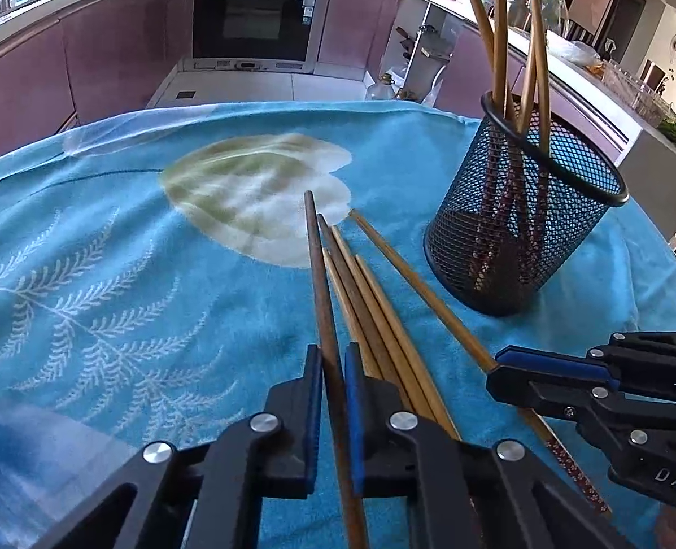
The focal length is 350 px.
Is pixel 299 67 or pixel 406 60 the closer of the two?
pixel 406 60

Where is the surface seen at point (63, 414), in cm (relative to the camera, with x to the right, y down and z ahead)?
(-11.6, 6.1, 10.5)

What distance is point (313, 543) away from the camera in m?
0.102

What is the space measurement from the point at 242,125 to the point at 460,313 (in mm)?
199

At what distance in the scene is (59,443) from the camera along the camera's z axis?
9.7cm

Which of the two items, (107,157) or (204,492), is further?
(107,157)

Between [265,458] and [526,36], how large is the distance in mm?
1158

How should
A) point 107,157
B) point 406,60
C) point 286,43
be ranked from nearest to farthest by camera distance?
point 107,157
point 406,60
point 286,43

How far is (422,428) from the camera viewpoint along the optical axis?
77mm

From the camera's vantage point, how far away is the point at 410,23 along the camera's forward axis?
4.653ft

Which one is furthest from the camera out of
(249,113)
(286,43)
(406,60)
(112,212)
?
(286,43)

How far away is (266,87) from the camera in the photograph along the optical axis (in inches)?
72.02

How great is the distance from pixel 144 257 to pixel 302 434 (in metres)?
0.131

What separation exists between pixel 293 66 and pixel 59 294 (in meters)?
2.322

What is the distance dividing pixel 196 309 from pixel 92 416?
71 millimetres

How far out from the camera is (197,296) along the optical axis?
0.511ft

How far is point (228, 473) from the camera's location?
0.201ft

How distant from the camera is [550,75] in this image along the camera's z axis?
2.074 ft

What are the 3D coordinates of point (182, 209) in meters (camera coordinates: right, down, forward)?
(-0.089, -0.037, 0.184)

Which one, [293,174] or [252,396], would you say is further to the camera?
[293,174]

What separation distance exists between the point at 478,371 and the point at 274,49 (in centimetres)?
232.1

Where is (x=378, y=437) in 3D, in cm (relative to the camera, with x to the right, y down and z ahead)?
(1.0, 4.0, 7.9)

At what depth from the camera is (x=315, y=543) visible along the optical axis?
102mm
